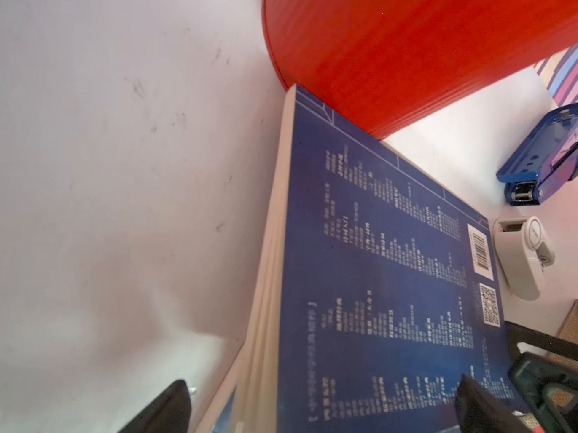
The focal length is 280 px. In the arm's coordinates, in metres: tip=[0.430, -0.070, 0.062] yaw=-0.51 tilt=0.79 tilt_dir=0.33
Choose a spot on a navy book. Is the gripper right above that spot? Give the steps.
Navy book: at (375, 271)
Where the gripper would land: (320, 395)
Error right in the picture ≈ 0.035 m
Error up in the picture ≈ 0.038 m
Picture right, in the arm's axes = (cos(yaw), sin(yaw)) = (cos(-0.51), sin(-0.51)) = (0.873, -0.488)
Picture up, in the arm's axes = (-sin(yaw), cos(yaw)) = (0.488, 0.873)
Move = error right · picture right + error up · picture up = 0.035 · (0.873, -0.488) + 0.038 · (0.488, 0.873) = (0.049, 0.016) m
Goal = tip + move = (0.430, -0.070) + (0.049, 0.016) = (0.479, -0.054) m
Distance to move = √(0.049² + 0.016²) = 0.052 m
Lined up (within 0.02 m)? 0.052 ≥ 0.02, so no
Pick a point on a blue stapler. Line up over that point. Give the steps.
Blue stapler: at (545, 158)
Where the gripper would land: (320, 395)
Error right in the picture ≈ 0.247 m
Error up in the picture ≈ 0.126 m
Picture right, in the arm's axes = (cos(yaw), sin(yaw)) = (cos(-0.51), sin(-0.51)) = (0.873, -0.488)
Picture up, in the arm's axes = (-sin(yaw), cos(yaw)) = (0.488, 0.873)
Move = error right · picture right + error up · picture up = 0.247 · (0.873, -0.488) + 0.126 · (0.488, 0.873) = (0.277, -0.011) m
Goal = tip + move = (0.430, -0.070) + (0.277, -0.011) = (0.707, -0.081) m
Distance to move = √(0.277² + (-0.011)²) = 0.277 m
Lined up to begin with (within 0.02 m)? 0.277 ≥ 0.02, so no
